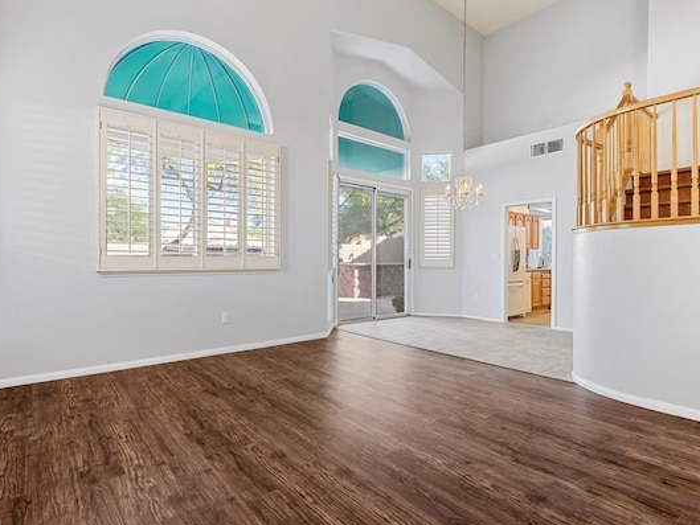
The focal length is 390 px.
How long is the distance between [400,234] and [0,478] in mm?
6405

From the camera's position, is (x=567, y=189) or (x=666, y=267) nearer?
(x=666, y=267)

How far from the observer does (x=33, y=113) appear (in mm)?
3224

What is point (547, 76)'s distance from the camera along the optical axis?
702 centimetres

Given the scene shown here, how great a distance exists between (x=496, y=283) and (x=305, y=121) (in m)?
4.33

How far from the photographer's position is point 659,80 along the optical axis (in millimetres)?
5109

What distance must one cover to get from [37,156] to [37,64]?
785mm

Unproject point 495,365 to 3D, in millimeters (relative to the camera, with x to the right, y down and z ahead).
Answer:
(1480, 1052, 4030)

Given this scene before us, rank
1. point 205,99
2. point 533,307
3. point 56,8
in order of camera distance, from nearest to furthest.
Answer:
1. point 56,8
2. point 205,99
3. point 533,307

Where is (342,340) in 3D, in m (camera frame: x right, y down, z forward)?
(-0.11, 1.02, 5.12)

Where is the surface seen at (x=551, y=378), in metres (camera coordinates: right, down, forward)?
(1.81, 1.05, 3.58)

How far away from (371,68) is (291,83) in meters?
2.45

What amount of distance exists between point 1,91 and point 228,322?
2.84m

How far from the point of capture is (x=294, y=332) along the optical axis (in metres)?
4.96

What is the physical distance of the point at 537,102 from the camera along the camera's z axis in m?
7.15

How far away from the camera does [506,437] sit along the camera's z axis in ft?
7.80

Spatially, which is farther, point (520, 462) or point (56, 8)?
point (56, 8)

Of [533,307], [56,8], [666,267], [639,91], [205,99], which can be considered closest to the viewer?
[666,267]

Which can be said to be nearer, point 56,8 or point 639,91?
point 56,8

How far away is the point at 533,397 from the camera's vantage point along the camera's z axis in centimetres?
309

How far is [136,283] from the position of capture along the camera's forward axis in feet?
12.4

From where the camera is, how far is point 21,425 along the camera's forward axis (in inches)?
96.4

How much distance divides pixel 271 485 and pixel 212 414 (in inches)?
39.7
